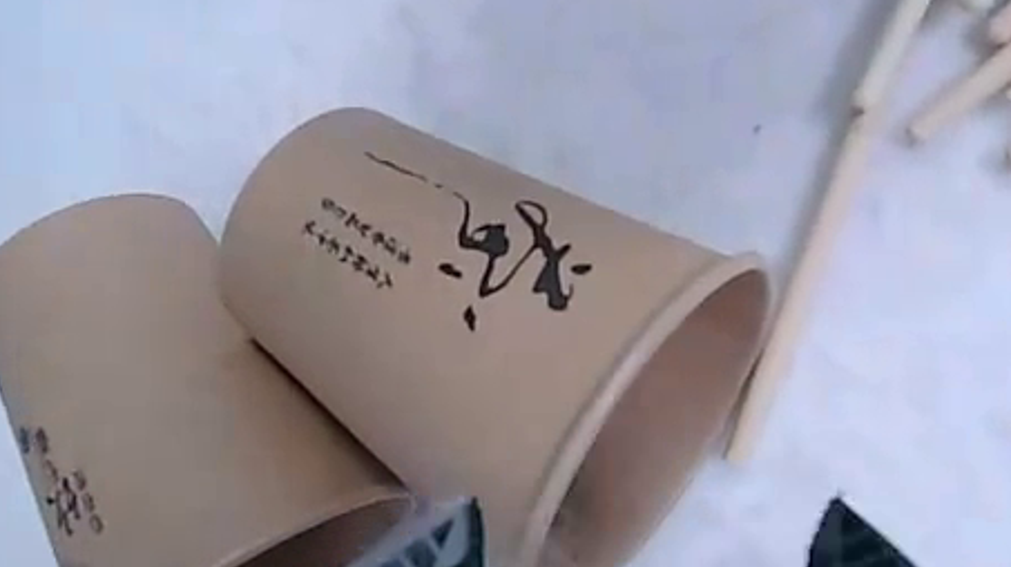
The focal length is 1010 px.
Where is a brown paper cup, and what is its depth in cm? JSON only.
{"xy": [538, 353], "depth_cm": 14.9}
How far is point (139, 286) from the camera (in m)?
0.204
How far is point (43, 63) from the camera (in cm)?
26.3
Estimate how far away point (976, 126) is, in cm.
18.5
